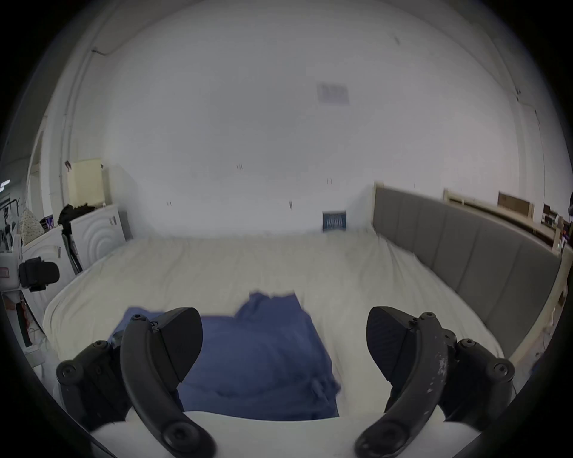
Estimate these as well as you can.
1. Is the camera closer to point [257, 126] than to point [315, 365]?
Nope
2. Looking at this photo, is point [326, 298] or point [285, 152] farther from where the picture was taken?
Looking at point [326, 298] and point [285, 152], the one further back is point [285, 152].
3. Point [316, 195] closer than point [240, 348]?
Nope
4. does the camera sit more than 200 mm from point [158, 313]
Yep
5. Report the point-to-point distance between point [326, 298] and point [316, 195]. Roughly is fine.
A string stretched from point [326, 298] to point [316, 195] would measure 779 mm.
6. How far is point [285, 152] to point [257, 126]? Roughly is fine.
Taking depth into account, point [285, 152] and point [257, 126] are 257 mm apart.
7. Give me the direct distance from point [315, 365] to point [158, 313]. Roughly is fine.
The Euclidean distance from point [315, 365] to point [158, 313] measures 505 mm.
